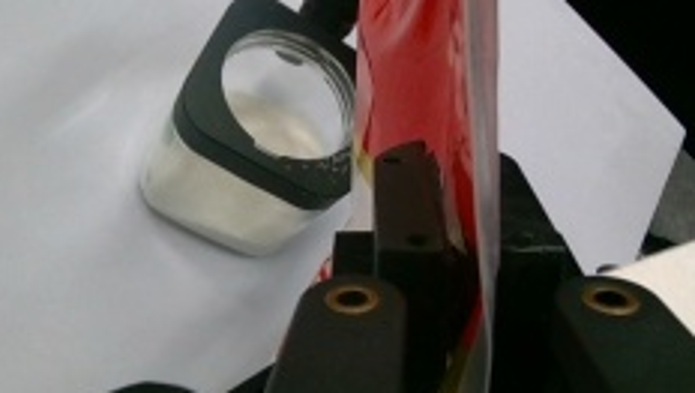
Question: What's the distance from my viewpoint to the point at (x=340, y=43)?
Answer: Approximately 10.5 inches.

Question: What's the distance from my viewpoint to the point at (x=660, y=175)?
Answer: Approximately 18.5 inches.

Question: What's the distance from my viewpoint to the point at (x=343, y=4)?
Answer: Approximately 10.3 inches.

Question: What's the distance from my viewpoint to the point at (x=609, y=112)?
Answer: Approximately 18.4 inches.

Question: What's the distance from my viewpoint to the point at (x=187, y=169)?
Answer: Approximately 9.9 inches.

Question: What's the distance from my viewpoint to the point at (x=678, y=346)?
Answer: Approximately 2.6 inches.

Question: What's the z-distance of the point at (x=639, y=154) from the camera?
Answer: Somewhere near 18.4 inches.

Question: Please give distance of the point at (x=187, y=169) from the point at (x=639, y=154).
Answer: Straight line: 13.8 inches.

